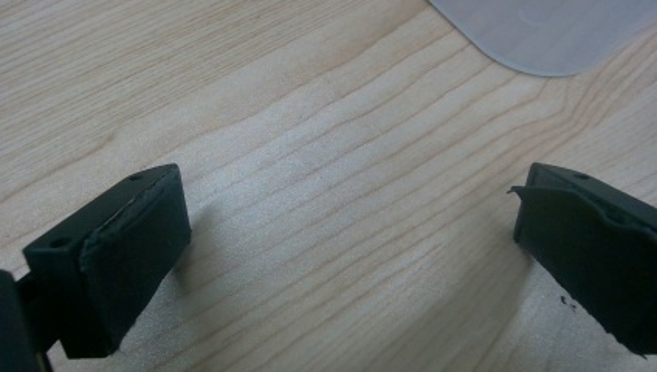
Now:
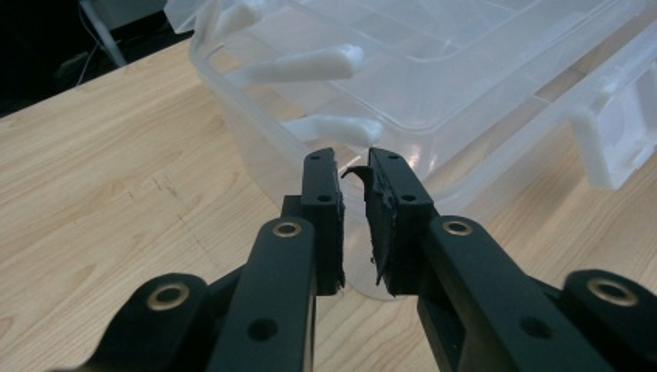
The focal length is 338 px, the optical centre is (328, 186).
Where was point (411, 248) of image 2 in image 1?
on the gripper
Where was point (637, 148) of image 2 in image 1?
out of view
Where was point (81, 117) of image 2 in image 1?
out of view
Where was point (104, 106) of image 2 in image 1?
out of view
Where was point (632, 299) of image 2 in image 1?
on the gripper
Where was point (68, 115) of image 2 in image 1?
out of view
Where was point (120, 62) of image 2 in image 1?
out of view
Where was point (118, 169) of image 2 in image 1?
out of view
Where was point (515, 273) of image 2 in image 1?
on the gripper
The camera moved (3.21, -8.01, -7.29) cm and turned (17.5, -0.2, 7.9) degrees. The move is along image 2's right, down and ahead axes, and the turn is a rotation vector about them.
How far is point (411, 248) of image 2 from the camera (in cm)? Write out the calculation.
Match in image 1: it moves with the camera, so can't triangulate
Depth ≈ 8.6 cm
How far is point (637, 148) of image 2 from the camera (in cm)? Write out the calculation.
Match in image 1: out of view, so can't triangulate
Depth ≈ 19.5 cm
